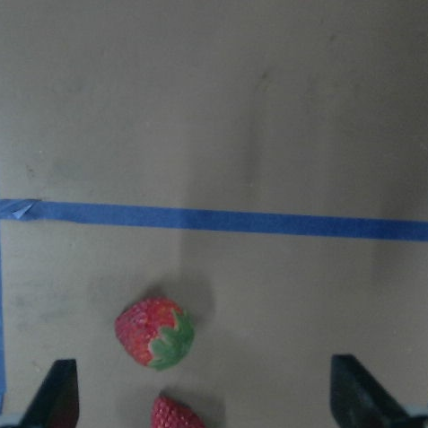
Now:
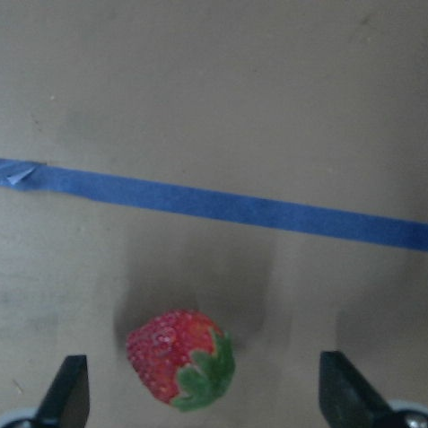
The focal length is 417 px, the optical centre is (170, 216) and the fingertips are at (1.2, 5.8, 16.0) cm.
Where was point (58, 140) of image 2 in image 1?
[48, 181]
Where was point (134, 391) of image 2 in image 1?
[124, 359]
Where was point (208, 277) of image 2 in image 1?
[171, 271]
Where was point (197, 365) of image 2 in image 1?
[163, 337]
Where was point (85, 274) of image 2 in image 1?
[79, 277]
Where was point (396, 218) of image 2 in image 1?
[303, 214]
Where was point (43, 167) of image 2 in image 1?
[39, 202]
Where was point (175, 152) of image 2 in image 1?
[135, 183]
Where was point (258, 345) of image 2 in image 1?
[213, 316]
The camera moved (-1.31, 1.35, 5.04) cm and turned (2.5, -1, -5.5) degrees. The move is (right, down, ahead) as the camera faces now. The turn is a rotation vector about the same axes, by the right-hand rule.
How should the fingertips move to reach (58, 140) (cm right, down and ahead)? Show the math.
Same point in image 1: (48, 181)
Lens distortion: small
Without the rotation = (48, 181) rotated by (-2.5, 1, 5.5) degrees = (59, 188)
Disparity in y = 188 − 140 = 48 px
Pixels from centre = 188 − 216 = -28 px
Depth = (focal length × move down − pixels from centre × move ahead) / disparity = (417 × 1.35 − (-28) × 5.04) / 48 = (562.95 − (-141.12)) / 48 = 704.07 / 48 = 14.7 cm
Right of the camera = (x − centre x) × depth / focal length = (58 − 170) × 14.7 / 417 = -3.9 cm
Down from the camera = (y − centre y) × depth / focal length = (140 − 216) × 14.7 / 417 = -2.7 cm
From the fingertips = (right, down, depth) − fingertips = (-3.9, -2.7, 14.7) − (1.2, 5.8, 16.0) = (-5.1, -8.5, -1.3) cm
Between the fingers? no
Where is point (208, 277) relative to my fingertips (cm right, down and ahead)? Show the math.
Same point in image 1: (171, 271)
Lens distortion: small
Without the rotation = (171, 271) rotated by (-2.5, 1, 5.5) degrees = (172, 290)
Disparity in x = 172 − 208 = -36 px
Pixels from centre = 172 − 170 = 2 px
Depth = (focal length × move right − pixels from centre × move ahead) / disparity = (417 × (-1.31) − 2 × 5.04) / (-36) = (-546.27 − 10.08) / (-36) = -556.35 / (-36) = 15.5 cm
Right of the camera = (x − centre x) × depth / focal length = (208 − 170) × 15.5 / 417 = 1.4 cm
Down from the camera = (y − centre y) × depth / focal length = (277 − 216) × 15.5 / 417 = 2.3 cm
From the fingertips = (right, down, depth) − fingertips = (1.4, 2.3, 15.5) − (1.2, 5.8, 16.0) = (0.2, -3.5, -0.5) cm
Between the fingers? no
